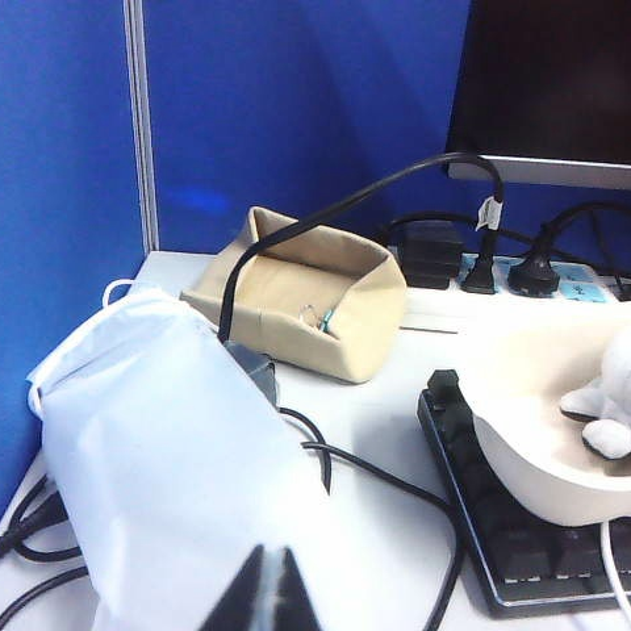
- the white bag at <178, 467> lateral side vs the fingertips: left
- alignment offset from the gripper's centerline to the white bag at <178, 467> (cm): left 5.5 and down 9.4
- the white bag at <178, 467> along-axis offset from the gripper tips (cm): 12.0
